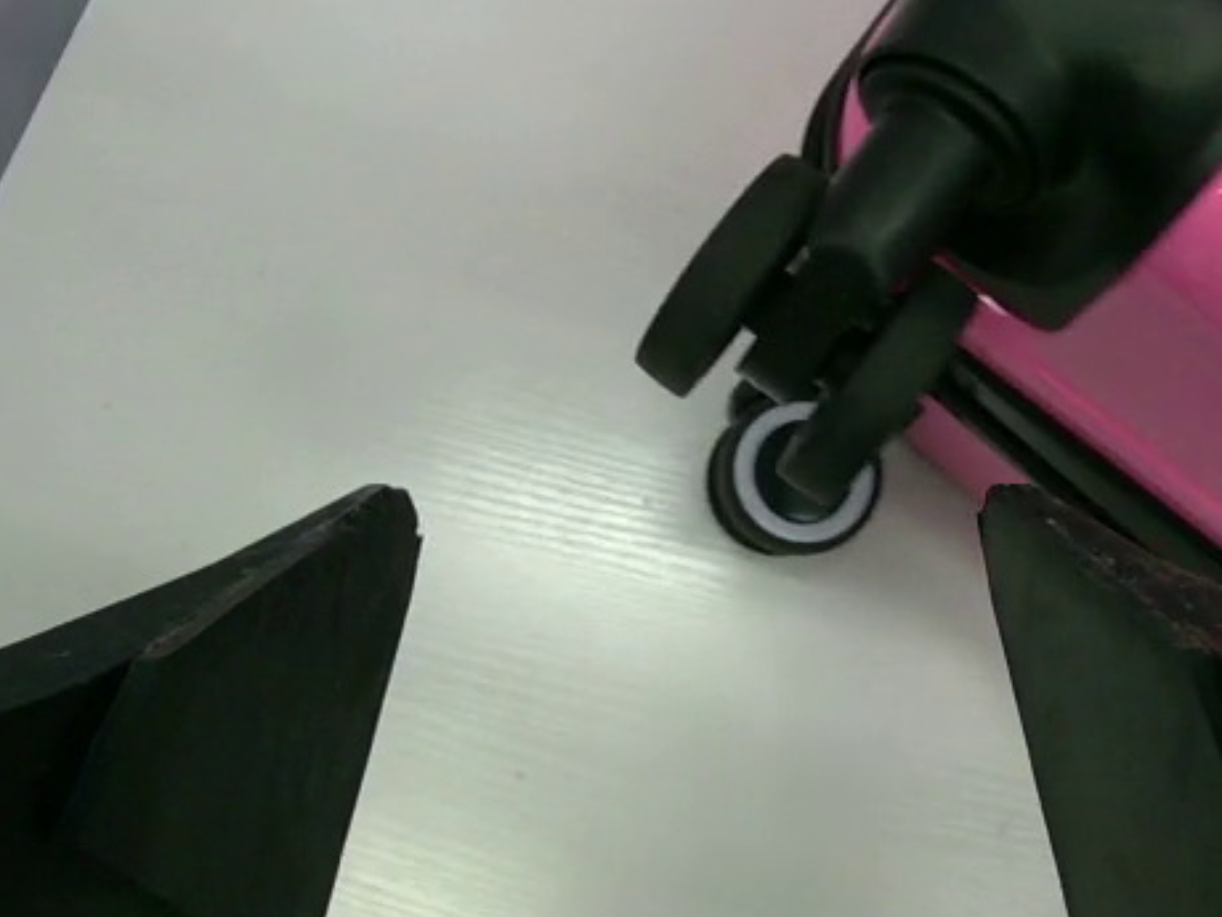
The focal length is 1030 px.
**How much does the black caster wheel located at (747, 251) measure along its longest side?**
About 54 mm.

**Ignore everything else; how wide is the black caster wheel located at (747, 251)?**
About 16 mm.

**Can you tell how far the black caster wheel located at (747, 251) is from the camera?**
About 207 mm.

